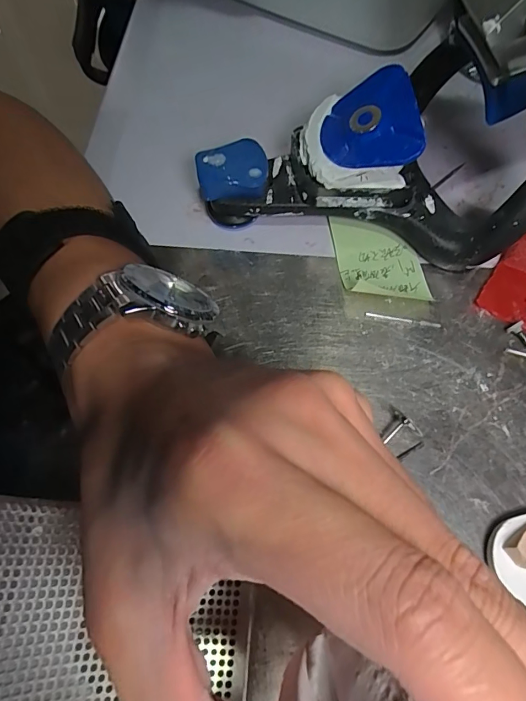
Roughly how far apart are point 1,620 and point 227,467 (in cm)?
12.9

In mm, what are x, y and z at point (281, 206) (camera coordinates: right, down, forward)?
(12, -86, 254)

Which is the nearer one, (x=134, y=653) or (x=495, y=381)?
(x=134, y=653)

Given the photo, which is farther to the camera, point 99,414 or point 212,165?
point 212,165

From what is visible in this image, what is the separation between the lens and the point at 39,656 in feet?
0.53

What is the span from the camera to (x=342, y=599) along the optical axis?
69 mm

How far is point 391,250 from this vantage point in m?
0.27

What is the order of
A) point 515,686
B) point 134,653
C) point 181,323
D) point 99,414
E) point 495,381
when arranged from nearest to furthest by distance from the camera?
point 515,686, point 134,653, point 99,414, point 181,323, point 495,381

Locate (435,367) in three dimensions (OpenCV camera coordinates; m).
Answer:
(0.097, 0.009, 0.235)

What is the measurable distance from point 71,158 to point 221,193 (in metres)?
0.09

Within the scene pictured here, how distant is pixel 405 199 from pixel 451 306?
0.07 meters

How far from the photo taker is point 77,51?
1026mm

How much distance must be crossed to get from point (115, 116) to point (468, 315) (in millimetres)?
310

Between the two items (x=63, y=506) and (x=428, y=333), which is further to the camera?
(x=428, y=333)

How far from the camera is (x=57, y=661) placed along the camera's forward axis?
16.3cm

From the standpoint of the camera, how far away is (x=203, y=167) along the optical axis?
24.9 cm

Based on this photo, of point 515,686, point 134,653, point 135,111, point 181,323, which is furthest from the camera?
point 135,111

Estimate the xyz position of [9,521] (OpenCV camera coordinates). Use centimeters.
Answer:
(-8.9, 6.0, 16.2)

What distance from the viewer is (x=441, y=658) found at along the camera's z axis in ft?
0.21

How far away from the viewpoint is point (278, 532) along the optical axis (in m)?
0.07

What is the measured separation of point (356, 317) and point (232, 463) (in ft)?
0.59

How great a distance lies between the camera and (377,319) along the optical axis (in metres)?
0.25

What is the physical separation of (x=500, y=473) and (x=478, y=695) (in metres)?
0.18
